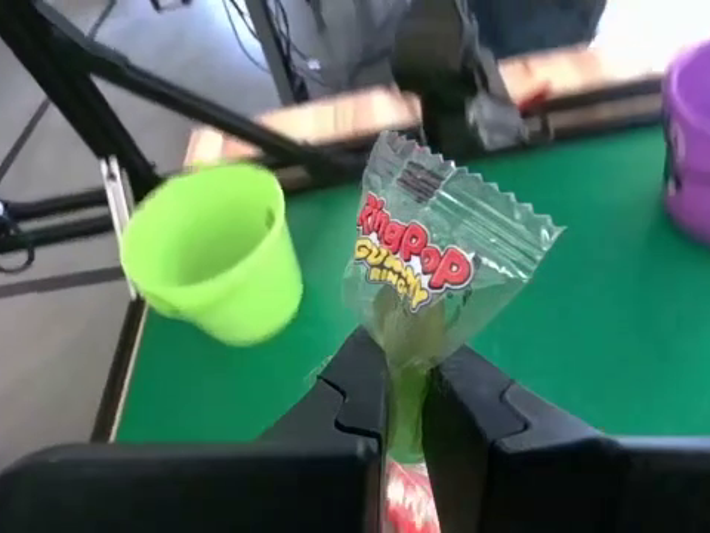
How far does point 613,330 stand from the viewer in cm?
39.2

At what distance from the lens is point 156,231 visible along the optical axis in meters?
0.447

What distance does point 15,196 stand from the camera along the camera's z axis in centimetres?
215.8

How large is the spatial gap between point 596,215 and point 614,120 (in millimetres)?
136

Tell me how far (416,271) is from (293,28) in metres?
1.881

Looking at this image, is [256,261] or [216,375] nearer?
[256,261]

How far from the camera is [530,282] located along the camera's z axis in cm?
43.7

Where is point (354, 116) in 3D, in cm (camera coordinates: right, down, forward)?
(-0.1, -20.4, 65.3)

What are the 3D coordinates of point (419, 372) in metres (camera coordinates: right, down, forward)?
(0.012, 0.019, 0.087)

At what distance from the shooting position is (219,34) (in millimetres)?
2736

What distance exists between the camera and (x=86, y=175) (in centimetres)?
213.8

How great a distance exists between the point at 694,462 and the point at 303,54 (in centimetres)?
189.4

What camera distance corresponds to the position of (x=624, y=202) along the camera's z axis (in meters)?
0.468

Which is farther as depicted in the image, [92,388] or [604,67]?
[92,388]

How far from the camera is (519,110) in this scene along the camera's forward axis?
0.555m

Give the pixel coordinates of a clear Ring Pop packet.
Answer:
(435, 267)

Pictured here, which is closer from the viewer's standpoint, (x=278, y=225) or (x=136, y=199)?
(x=278, y=225)

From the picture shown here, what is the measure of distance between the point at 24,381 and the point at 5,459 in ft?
0.834
